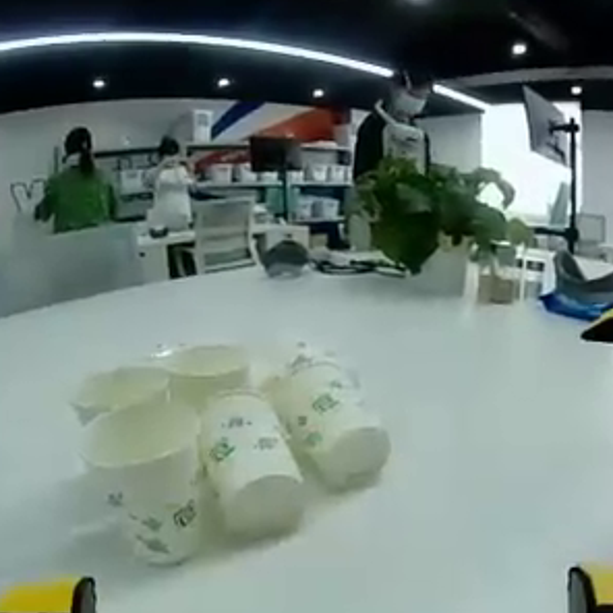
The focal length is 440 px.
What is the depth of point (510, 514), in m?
0.281
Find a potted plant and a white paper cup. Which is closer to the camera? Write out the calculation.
Potted plant: at (429, 218), depth ≈ 82.1 cm
White paper cup: at (249, 462), depth ≈ 25.5 cm
Compare the depths: 25.5 < 82.1
Answer: white paper cup
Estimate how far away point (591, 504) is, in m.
0.279
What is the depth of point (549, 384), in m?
0.483
